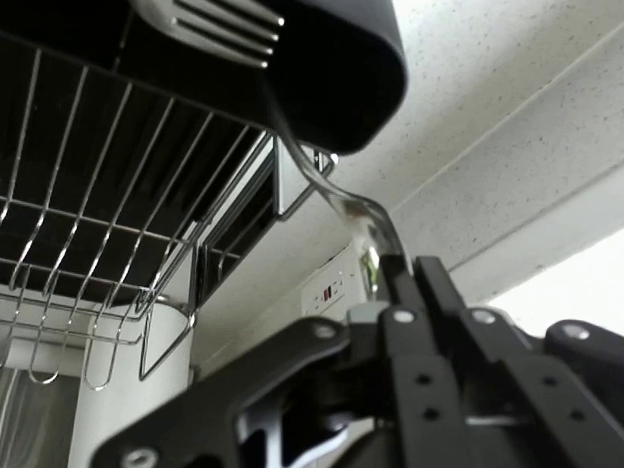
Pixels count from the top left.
Prompt: Estimate the distance that separates point x=28, y=87 and point x=207, y=61.
(1) 316 millimetres (2) 105 millimetres (3) 182 millimetres
Response: 3

Prompt: Would point x=207, y=61 be farther from the viewpoint than point x=589, y=105?
(1) No (2) Yes
Response: 1

Prompt: How far into the scene is point x=476, y=368, counting from the camera?
(1) 113 millimetres (2) 166 millimetres (3) 245 millimetres (4) 361 millimetres
Response: 1

